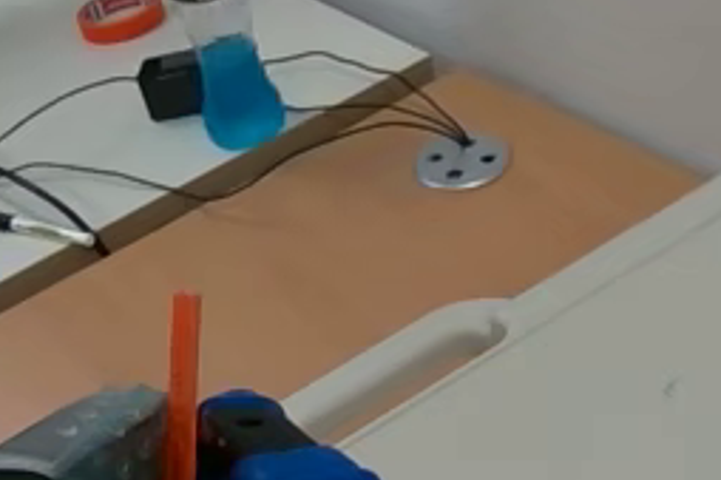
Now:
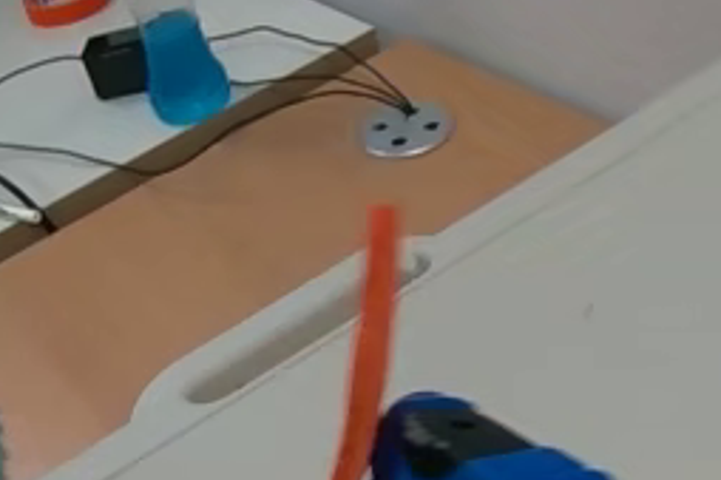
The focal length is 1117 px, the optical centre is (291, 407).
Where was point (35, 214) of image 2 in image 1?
[88, 237]
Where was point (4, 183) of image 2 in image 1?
[57, 204]
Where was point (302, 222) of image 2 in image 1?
[356, 254]
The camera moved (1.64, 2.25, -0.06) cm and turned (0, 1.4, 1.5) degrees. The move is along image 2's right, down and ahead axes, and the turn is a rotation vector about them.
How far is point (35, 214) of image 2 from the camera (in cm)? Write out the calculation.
Match in image 1: (88, 237)
Lens distortion: small
Corrected for the turn = (88, 237) rotated by (0, -1.4, -1.5) degrees = (55, 242)
Disparity in y = 242 - 214 = 28 px
Pixels from centre = 242 - 407 = -165 px
Depth = (focal length × move down - pixels from centre × move ahead) / disparity = (1117 × 2.25 - (-165) × (-0.06)) / 28 = (2513.25 - 9.9) / 28 = 2503.35 / 28 = 89.4 cm
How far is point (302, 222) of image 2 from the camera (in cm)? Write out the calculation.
Match in image 1: (356, 254)
Lens distortion: small
Corrected for the turn = (356, 254) rotated by (0, -1.4, -1.5) degrees = (325, 253)
Disparity in y = 253 - 222 = 31 px
Pixels from centre = 253 - 407 = -154 px
Depth = (focal length × move down - pixels from centre × move ahead) / disparity = (1117 × 2.25 - (-154) × (-0.06)) / 31 = (2513.25 - 9.24) / 31 = 2504.01 / 31 = 80.8 cm
